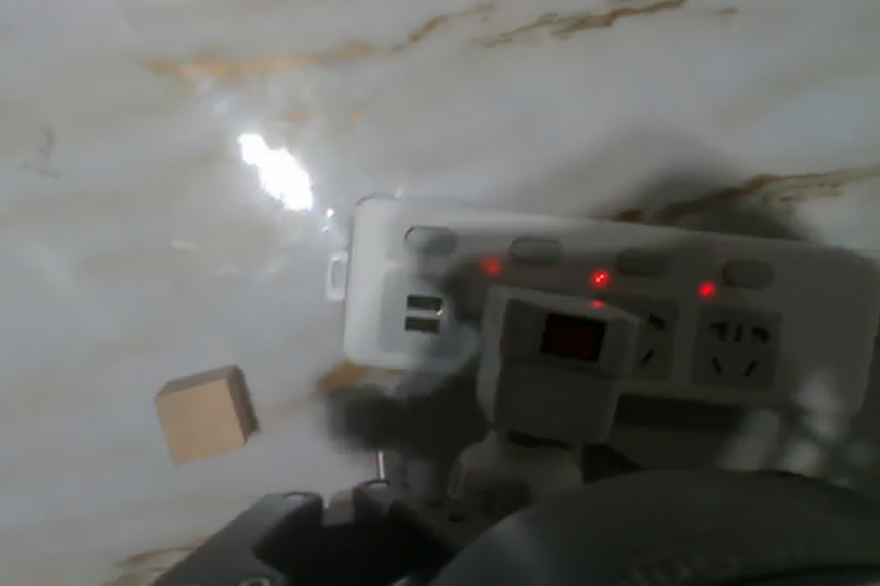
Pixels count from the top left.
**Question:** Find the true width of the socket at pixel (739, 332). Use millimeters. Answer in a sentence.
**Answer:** Edge to edge, the socket at pixel (739, 332) spans 34 millimeters.

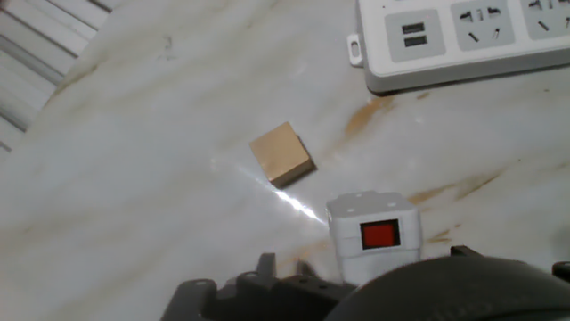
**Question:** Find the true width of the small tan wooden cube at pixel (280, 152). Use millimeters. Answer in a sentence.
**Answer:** Edge to edge, the small tan wooden cube at pixel (280, 152) spans 29 millimeters.

